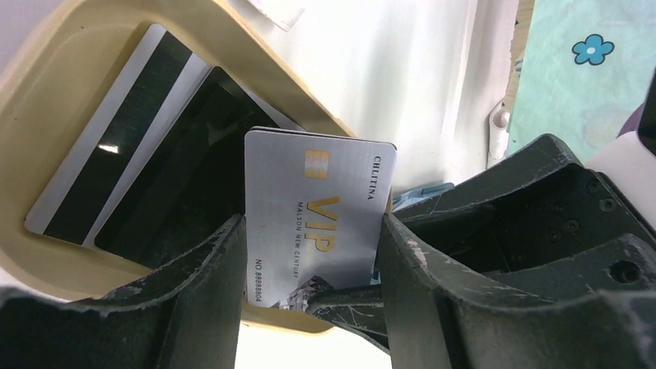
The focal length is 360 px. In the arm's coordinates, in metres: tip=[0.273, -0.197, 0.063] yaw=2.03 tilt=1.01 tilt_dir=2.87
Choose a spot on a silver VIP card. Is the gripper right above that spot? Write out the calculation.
Silver VIP card: pixel (318, 176)
Spot straight below the gripper: (313, 222)
Gap right in the image ≈ -0.007 m
Gap up in the image ≈ 0.021 m
Image right, in the arm's axes = (cos(yaw), sin(yaw)) = (cos(2.03), sin(2.03)) = (-0.443, 0.896)
Image up, in the arm's axes = (-sin(yaw), cos(yaw)) = (-0.896, -0.443)
Move = gap right × image right + gap up × image up = -0.007 × (-0.443, 0.896) + 0.021 × (-0.896, -0.443) = (-0.016, -0.016) m
Goal = tip + move = (0.273, -0.197) + (-0.016, -0.016) = (0.257, -0.213) m
Distance to move = √((-0.016)² + (-0.016)²) = 0.023 m
Lined up (within 0.02 m)? 0.023 ≥ 0.02, so no
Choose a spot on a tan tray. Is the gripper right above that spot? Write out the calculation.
Tan tray: pixel (39, 104)
Spot straight below the gripper: (313, 222)
Gap right in the image ≈ -0.078 m
Gap up in the image ≈ 0.049 m
Image right, in the arm's axes = (cos(yaw), sin(yaw)) = (cos(2.03), sin(2.03)) = (-0.443, 0.896)
Image up, in the arm's axes = (-sin(yaw), cos(yaw)) = (-0.896, -0.443)
Move = gap right × image right + gap up × image up = -0.078 × (-0.443, 0.896) + 0.049 × (-0.896, -0.443) = (-0.009, -0.092) m
Goal = tip + move = (0.273, -0.197) + (-0.009, -0.092) = (0.264, -0.289) m
Distance to move = √((-0.009)² + (-0.092)²) = 0.092 m
Lined up (within 0.02 m)? 0.092 ≥ 0.02, so no
